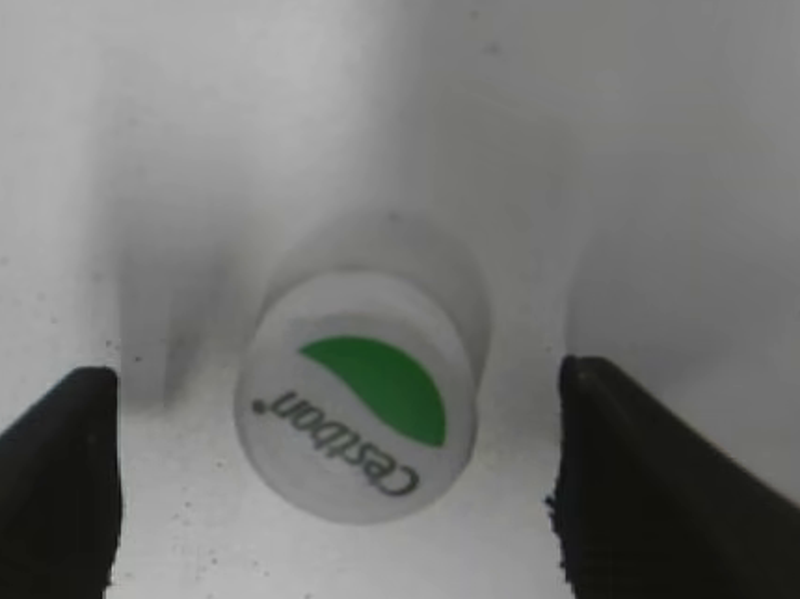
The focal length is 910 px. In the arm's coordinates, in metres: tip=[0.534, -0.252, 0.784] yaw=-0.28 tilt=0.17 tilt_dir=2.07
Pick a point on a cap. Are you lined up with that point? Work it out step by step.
Cap: at (356, 391)
Going straight down, the gripper lands at: (339, 435)
Offset right in the picture ≈ 0.002 m
Offset up in the picture ≈ 0.011 m
Picture right, in the arm's axes = (cos(yaw), sin(yaw)) = (cos(-0.28), sin(-0.28)) = (0.961, -0.276)
Picture up, in the arm's axes = (-sin(yaw), cos(yaw)) = (0.276, 0.961)
Move = offset right * picture right + offset up * picture up = 0.002 * (0.961, -0.276) + 0.011 * (0.276, 0.961) = (0.005, 0.010) m
Goal = tip + move = (0.534, -0.252) + (0.005, 0.010) = (0.539, -0.242) m
Distance to move = sqrt(0.005^2 + 0.010^2) = 0.011 m
Lined up (within 0.02 m)? 0.011 < 0.02, so yes
